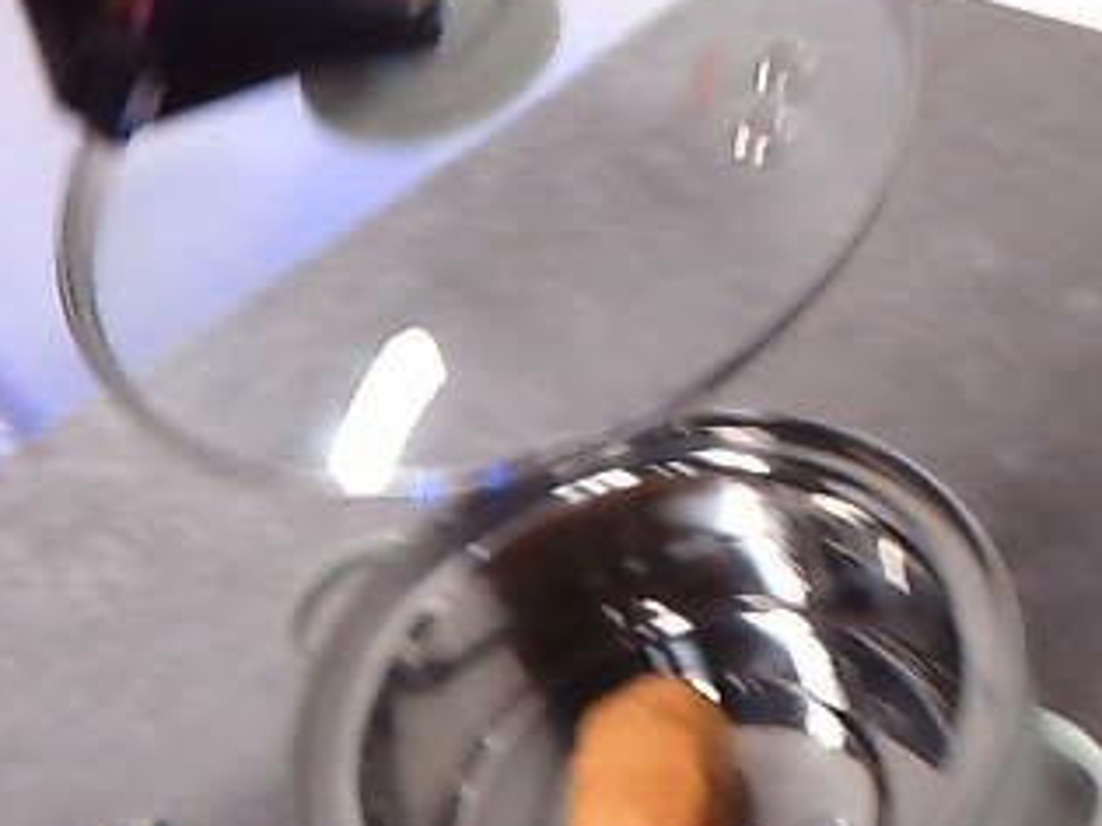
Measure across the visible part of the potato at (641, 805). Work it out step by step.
Real span ≈ 5.8 cm
Edge pixels: (565, 797), (739, 816)
Apparent span = √((739 − 565)² + (816 − 797)²) = 175 px
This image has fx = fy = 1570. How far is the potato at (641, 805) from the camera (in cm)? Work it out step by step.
Distance from the camera = focal length × real span ÷ apparent span = 1570 × 5.8 ÷ 175 = 52.0 cm
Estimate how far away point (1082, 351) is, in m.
0.753
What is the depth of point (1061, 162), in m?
0.854
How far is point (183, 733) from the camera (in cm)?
70.7
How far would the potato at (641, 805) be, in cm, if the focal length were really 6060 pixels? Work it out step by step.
Distance from the camera = focal length × real span ÷ apparent span = 6060 × 5.8 ÷ 175 = 200.8 cm
